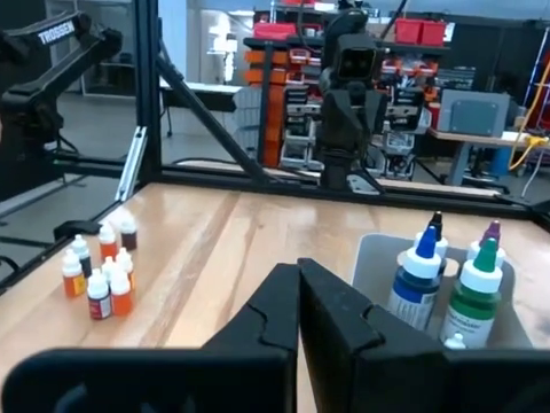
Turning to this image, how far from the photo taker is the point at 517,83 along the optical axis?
3.67 m

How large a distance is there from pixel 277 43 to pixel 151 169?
1.83 m

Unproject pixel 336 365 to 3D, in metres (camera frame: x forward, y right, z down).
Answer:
(0.070, 0.011, 0.030)

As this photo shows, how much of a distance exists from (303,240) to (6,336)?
0.36 metres

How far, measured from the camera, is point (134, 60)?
64.4 cm

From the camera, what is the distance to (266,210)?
63.7cm

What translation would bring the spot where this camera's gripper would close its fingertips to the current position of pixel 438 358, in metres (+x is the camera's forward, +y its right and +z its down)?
(-0.072, 0.010, -0.004)

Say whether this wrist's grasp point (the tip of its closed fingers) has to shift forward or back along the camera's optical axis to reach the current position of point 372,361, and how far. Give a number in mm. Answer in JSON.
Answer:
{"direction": "back", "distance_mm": 55}

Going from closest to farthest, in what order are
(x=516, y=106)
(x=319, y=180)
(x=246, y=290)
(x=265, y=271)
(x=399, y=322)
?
(x=399, y=322), (x=246, y=290), (x=265, y=271), (x=319, y=180), (x=516, y=106)

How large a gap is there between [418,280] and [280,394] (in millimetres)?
295

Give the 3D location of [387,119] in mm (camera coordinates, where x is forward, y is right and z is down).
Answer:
(516, 154, -119)

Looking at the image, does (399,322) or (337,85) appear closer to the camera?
(399,322)

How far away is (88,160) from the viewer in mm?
750

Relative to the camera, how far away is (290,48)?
221.1 cm

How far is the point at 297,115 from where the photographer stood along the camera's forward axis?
2222 millimetres

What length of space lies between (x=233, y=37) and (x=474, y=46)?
8.716ft

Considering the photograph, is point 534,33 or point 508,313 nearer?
point 508,313

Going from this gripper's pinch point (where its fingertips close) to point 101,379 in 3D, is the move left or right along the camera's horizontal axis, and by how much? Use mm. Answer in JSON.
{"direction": "left", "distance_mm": 23}

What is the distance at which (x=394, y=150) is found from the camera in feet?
7.12

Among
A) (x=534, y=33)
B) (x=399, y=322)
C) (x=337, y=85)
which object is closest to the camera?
(x=399, y=322)

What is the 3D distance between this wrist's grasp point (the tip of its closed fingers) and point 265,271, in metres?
0.35

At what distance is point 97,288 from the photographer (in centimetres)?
33.6

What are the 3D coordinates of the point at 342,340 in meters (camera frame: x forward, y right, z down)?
(0.065, 0.012, 0.023)

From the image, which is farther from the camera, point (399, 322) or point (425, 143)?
point (425, 143)

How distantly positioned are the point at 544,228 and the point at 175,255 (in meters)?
0.62

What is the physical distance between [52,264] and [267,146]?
85.34 inches

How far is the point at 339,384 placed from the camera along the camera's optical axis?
0.225ft
